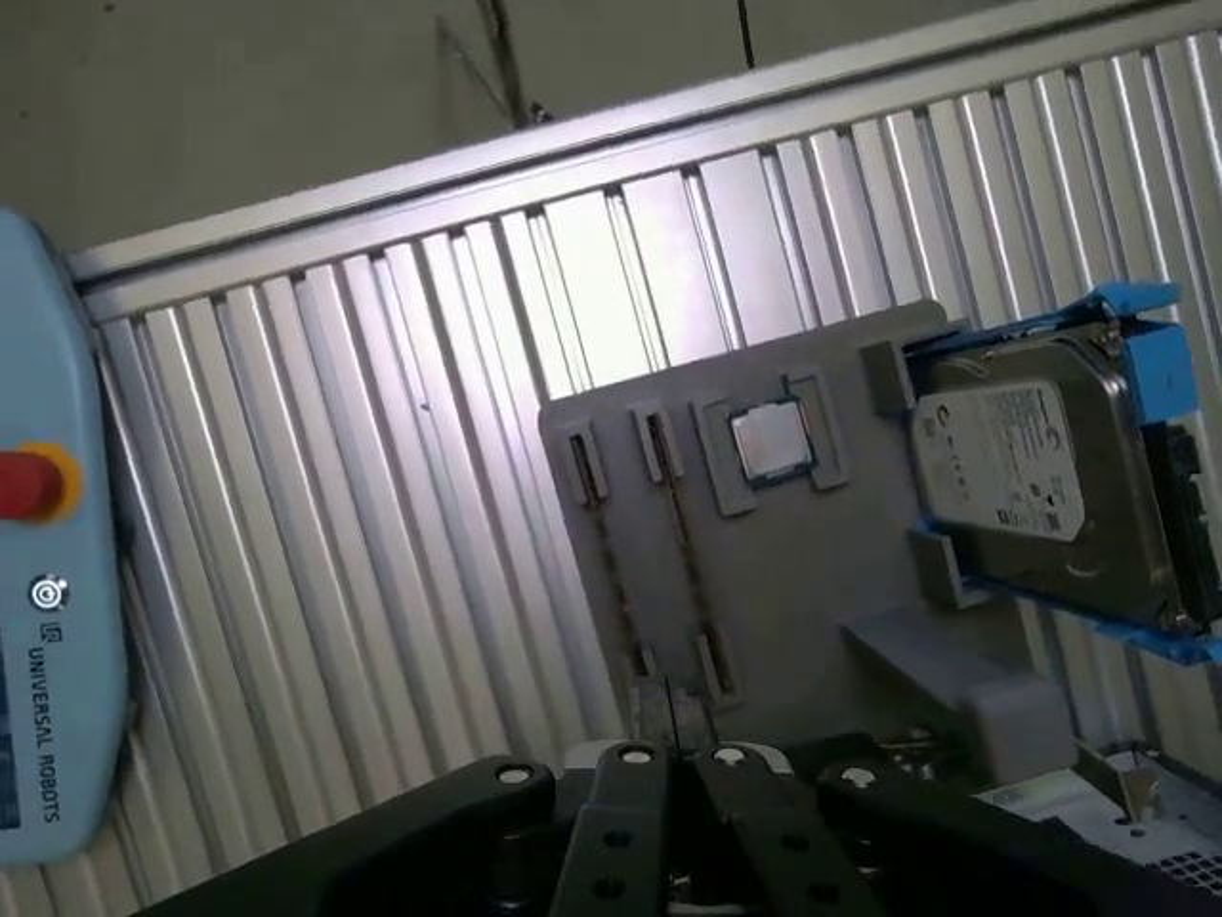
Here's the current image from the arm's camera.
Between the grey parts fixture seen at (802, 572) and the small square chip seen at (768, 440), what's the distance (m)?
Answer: 0.068 m
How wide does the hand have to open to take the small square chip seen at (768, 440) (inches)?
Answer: 1.3 in
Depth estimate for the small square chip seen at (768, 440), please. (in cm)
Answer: 35.4 cm
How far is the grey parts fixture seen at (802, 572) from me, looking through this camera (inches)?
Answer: 14.5 in
